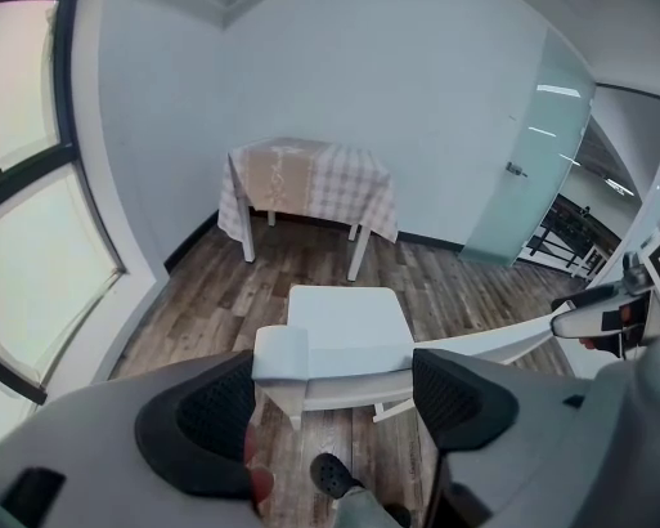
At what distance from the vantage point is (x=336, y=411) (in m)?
0.716

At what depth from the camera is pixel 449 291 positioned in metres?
1.385

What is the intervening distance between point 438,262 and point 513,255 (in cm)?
111.5

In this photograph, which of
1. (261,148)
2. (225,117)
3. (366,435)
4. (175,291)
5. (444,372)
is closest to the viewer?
(444,372)

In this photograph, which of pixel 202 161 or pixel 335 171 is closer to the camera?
pixel 335 171

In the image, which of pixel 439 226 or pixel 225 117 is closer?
pixel 225 117

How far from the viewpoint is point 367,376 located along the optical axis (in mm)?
88

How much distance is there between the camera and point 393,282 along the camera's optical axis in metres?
1.378

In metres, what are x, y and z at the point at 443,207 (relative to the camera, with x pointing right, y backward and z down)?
(1.026, -1.568, -0.508)

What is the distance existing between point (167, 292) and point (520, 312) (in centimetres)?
274.2

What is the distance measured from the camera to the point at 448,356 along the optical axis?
7.1 cm

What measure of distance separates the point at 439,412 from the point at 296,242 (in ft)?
5.048

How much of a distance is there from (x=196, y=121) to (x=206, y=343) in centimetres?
137.4

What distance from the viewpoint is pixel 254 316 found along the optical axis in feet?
3.350

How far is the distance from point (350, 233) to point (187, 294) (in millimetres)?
1300

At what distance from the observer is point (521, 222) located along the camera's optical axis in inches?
57.01

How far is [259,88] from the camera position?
3.487ft

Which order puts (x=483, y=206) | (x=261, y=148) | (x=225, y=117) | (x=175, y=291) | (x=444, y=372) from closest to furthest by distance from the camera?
(x=444, y=372), (x=261, y=148), (x=175, y=291), (x=225, y=117), (x=483, y=206)

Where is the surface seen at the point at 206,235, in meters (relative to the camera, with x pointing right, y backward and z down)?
(-1.017, -1.456, -0.231)

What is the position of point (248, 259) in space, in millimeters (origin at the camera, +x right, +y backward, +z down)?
(-559, -1297, -29)

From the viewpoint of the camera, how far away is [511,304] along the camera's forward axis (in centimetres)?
135.7

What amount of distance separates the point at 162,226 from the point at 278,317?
2.945 ft

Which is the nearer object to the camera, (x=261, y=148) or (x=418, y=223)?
(x=261, y=148)
